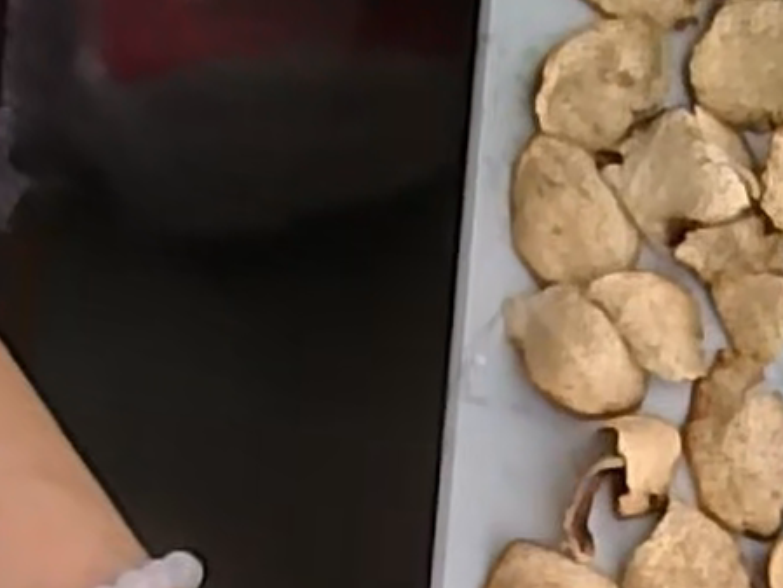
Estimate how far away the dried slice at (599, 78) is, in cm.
42.1
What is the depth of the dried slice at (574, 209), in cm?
40.7
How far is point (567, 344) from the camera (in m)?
0.388
